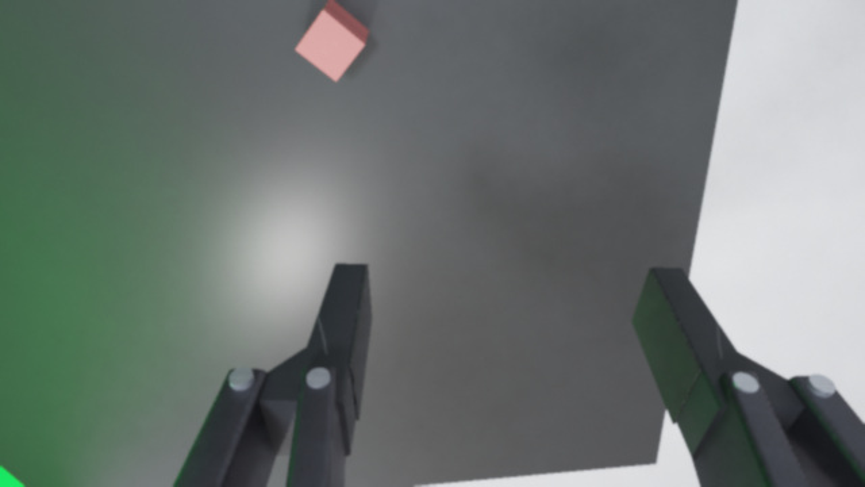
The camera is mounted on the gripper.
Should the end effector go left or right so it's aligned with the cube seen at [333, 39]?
Left.
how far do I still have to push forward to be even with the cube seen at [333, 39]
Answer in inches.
Around 8.1 inches.
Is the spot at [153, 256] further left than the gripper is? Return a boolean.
True
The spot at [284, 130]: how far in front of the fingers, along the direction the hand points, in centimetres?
Around 23.3 centimetres.
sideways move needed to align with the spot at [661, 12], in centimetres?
Right 11.8 centimetres.
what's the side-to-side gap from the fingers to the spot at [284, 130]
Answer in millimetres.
Left 122 millimetres.
